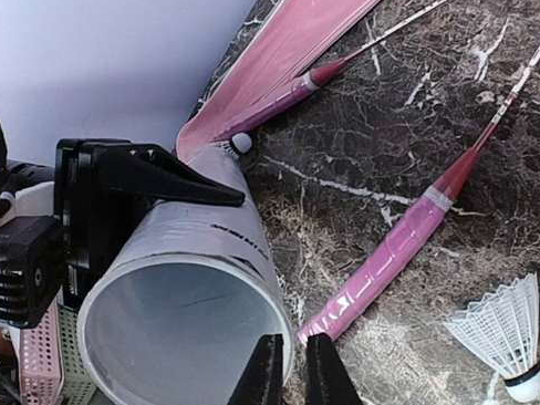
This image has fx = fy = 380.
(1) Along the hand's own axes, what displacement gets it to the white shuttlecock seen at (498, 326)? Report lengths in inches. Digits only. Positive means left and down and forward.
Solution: (-4.5, 3.0, 2.2)
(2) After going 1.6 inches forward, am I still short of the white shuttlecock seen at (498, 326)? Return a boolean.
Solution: True
